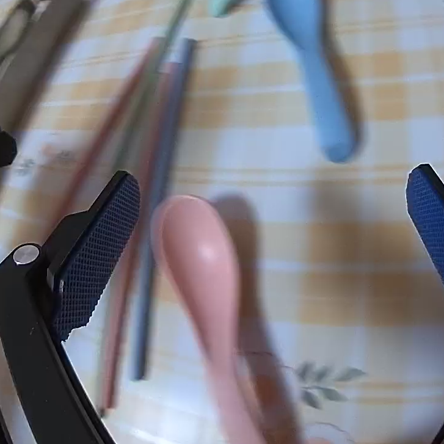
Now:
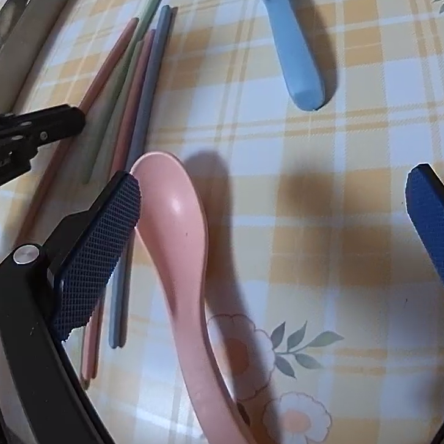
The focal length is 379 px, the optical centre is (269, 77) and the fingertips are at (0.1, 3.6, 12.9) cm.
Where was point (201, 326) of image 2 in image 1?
[229, 360]
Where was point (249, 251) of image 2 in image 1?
[279, 294]
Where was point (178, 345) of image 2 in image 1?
[205, 378]
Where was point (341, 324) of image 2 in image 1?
[365, 361]
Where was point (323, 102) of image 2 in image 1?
[351, 155]
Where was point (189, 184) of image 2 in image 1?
[224, 229]
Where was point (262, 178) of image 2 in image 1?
[293, 225]
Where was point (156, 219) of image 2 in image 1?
[184, 258]
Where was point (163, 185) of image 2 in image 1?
[193, 227]
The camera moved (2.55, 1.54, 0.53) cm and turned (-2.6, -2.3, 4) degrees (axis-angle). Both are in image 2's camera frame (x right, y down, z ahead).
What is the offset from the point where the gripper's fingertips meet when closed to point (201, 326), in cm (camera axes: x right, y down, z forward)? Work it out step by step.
In image 1: (229, 360)
Lens distortion: too large to triangulate
Depth by eye ≈ 11.9 cm
Right of the camera ≈ -2.6 cm
Down from the camera ≈ 9.4 cm
Offset = (right, down, depth) - fingertips = (-2.6, 9.4, 11.9) - (0.1, 3.6, 12.9) = (-2.7, 5.8, -1.0) cm
Between the fingers? no
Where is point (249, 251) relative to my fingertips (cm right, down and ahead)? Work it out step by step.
In image 1: (279, 294)
Lens distortion: too large to triangulate
Depth by eye ≈ 14.9 cm
Right of the camera ≈ -0.9 cm
Down from the camera ≈ 7.4 cm
Offset = (right, down, depth) - fingertips = (-0.9, 7.4, 14.9) - (0.1, 3.6, 12.9) = (-1.0, 3.8, 2.0) cm
Between the fingers? no
